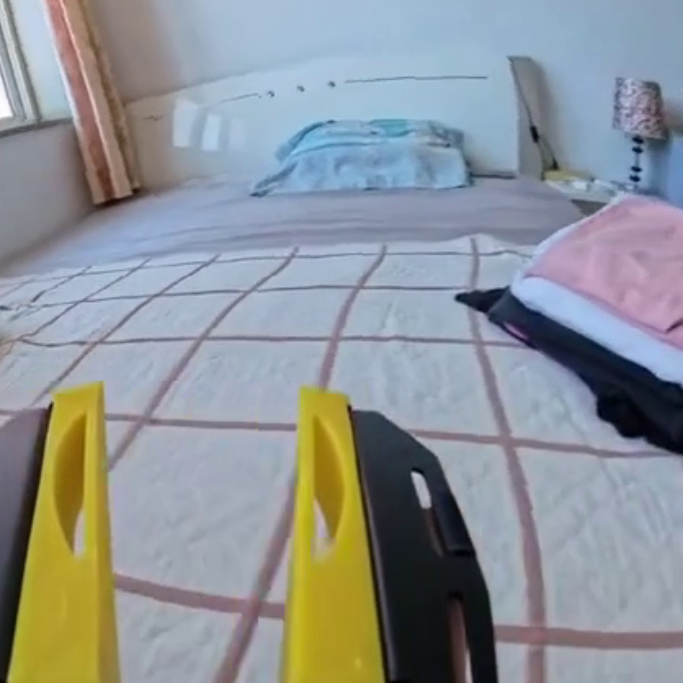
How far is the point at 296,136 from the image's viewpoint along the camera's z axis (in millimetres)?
2082

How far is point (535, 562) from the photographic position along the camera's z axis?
0.960ft

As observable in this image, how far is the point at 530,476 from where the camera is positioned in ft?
1.232

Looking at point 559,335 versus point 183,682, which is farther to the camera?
point 559,335

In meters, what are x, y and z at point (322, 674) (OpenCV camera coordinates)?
(0.000, 0.047, 0.055)

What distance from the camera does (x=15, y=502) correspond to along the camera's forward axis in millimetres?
65

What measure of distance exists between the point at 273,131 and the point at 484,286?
6.014 feet

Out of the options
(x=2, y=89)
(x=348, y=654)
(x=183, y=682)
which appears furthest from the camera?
(x=2, y=89)

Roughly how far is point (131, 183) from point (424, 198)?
153.8cm

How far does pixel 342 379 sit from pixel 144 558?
0.298 meters

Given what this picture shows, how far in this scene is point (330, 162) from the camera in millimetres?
1803

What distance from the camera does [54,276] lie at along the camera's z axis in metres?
1.077

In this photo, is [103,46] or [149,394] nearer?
[149,394]

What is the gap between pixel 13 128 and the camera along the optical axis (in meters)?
1.616

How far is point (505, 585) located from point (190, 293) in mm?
728

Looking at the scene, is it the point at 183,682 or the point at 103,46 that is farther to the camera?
the point at 103,46

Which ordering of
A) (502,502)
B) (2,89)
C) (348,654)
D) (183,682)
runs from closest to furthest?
(348,654)
(183,682)
(502,502)
(2,89)

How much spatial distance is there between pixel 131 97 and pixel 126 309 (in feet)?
6.914

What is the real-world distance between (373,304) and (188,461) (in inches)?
16.31

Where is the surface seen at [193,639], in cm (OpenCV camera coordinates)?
(-8.5, 18.5, 23.2)

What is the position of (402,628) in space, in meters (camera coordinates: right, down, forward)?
(0.012, 0.044, 0.064)

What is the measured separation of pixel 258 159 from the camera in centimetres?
230.7

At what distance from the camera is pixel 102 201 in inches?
82.05
